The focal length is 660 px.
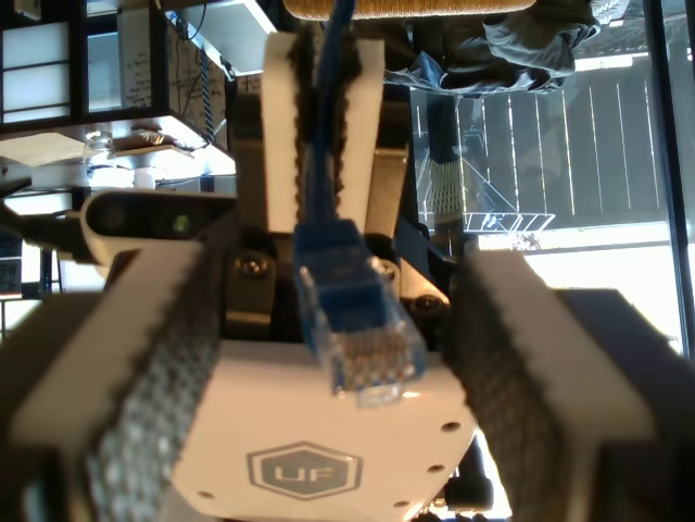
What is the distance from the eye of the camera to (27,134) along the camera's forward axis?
1710 millimetres

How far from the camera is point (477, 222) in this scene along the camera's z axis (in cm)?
261.9

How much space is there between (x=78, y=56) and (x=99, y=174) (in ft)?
2.145

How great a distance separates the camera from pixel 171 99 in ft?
5.710

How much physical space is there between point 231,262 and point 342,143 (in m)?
0.029

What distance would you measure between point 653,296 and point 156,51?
1.978 meters

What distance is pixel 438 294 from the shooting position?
0.120 m

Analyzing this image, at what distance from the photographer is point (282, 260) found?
12.1 centimetres

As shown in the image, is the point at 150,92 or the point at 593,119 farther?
the point at 593,119

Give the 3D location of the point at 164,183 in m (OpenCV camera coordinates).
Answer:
(-0.586, -0.266, 2.153)

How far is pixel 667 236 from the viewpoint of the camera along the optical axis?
8.325ft

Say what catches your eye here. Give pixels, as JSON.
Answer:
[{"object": "plug", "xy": [358, 338]}]

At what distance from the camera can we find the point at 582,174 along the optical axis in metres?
2.570

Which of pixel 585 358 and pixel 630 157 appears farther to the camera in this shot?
pixel 630 157

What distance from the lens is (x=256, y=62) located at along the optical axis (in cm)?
195.4

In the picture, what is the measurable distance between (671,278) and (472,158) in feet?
2.893

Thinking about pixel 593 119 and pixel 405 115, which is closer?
pixel 405 115

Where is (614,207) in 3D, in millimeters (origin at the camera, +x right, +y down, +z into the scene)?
(1035, -223, 2563)
